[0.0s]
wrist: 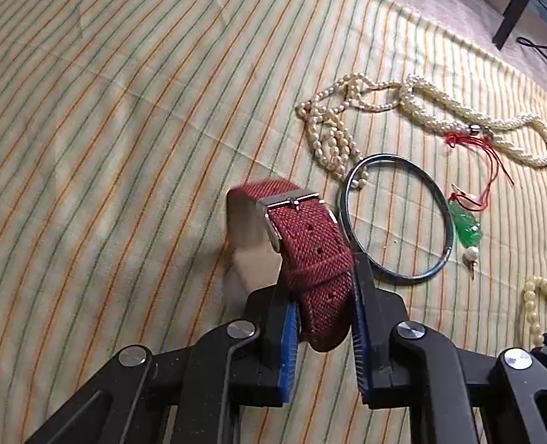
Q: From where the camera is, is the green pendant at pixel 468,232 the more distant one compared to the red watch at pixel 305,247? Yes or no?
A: Yes
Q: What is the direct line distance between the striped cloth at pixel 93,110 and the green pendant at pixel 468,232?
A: Roughly 8.3 inches
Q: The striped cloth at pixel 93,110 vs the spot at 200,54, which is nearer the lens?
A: The striped cloth at pixel 93,110
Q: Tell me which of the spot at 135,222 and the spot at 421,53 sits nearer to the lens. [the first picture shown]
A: The spot at 135,222
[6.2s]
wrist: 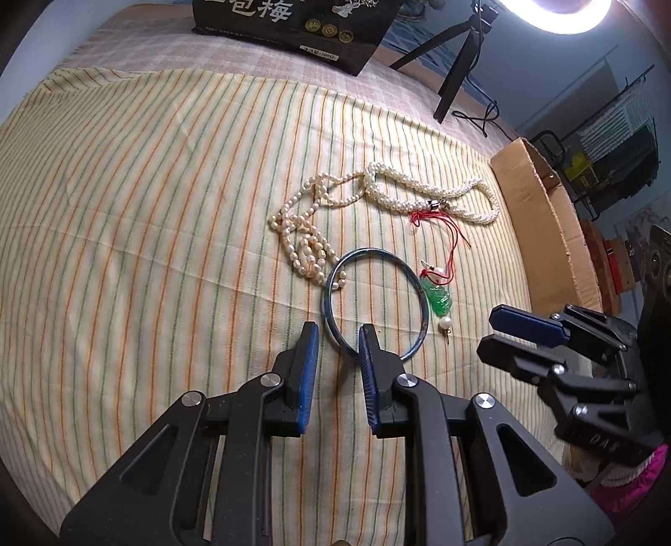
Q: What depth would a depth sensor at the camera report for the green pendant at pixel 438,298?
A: Roughly 6.6 inches
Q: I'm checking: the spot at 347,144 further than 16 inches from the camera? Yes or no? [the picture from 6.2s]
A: No
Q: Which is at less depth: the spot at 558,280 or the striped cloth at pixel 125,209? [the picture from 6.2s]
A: The striped cloth at pixel 125,209
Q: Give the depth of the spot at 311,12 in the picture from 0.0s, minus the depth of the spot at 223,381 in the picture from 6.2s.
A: 4.3 inches
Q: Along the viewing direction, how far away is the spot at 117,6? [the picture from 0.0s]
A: Roughly 6.6 inches
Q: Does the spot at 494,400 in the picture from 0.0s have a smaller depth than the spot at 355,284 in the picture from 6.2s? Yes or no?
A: Yes
